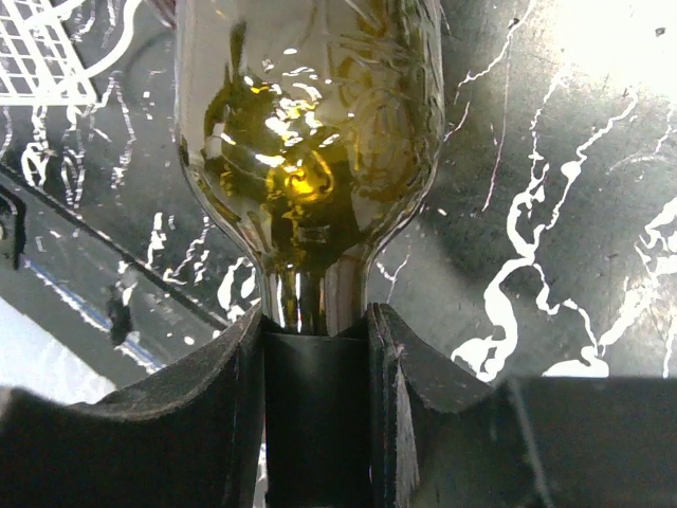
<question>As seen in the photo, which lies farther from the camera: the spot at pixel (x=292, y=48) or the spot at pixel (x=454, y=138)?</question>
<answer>spot at pixel (x=454, y=138)</answer>
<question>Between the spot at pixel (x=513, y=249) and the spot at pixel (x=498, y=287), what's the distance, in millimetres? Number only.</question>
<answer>20</answer>
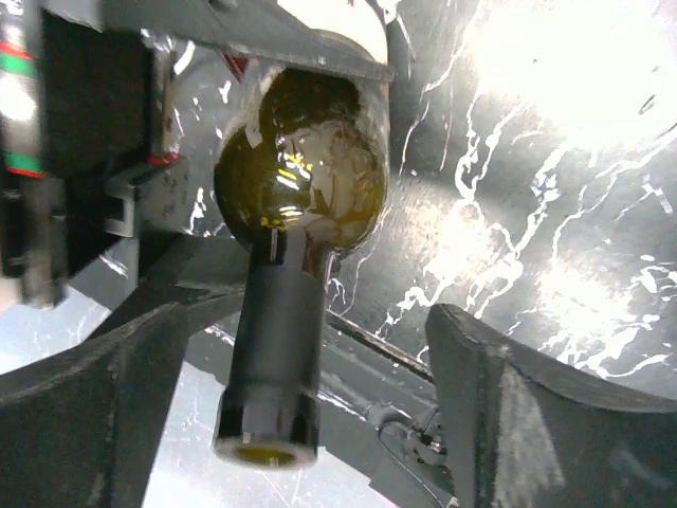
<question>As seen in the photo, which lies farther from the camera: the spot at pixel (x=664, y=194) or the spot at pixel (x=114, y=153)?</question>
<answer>spot at pixel (x=664, y=194)</answer>
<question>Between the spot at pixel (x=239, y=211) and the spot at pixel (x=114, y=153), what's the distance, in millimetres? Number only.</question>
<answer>46</answer>
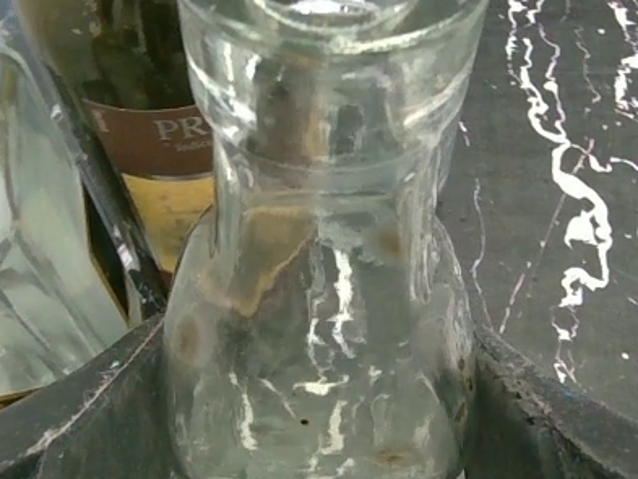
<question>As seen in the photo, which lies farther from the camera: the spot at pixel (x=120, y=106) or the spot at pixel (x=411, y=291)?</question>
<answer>spot at pixel (x=120, y=106)</answer>
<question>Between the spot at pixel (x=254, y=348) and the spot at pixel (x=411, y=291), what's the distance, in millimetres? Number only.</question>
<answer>25</answer>
